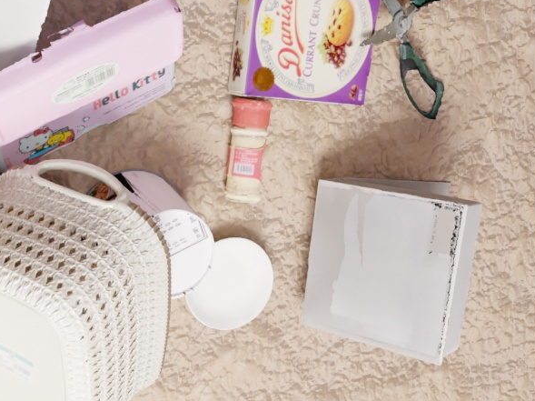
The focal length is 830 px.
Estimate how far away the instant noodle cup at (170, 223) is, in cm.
82.0
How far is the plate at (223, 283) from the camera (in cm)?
91.3
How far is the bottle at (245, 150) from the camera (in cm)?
87.7
